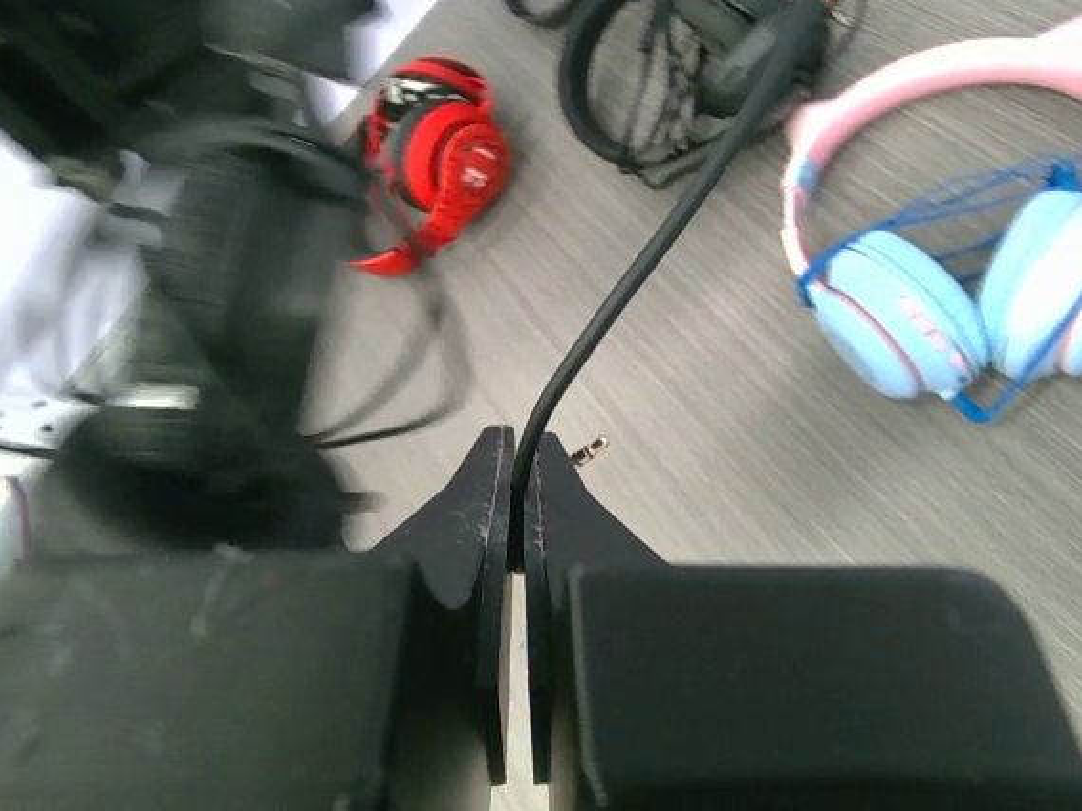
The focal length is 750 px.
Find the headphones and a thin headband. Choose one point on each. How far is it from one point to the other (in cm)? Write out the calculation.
Headphones: pixel (432, 140), depth ≈ 54.5 cm
Thin headband: pixel (1065, 60), depth ≈ 38.6 cm
Gap in the image plane ≈ 35.1 cm
Depth gap = 54.5 - 38.6 = 15.9 cm
Straight-line distance = √(gap in the image plane² + depth gap²) = √(35.1² + 15.9²) = 38.5 cm
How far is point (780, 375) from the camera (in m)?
0.45
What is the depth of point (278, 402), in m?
0.12
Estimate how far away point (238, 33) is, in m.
0.13
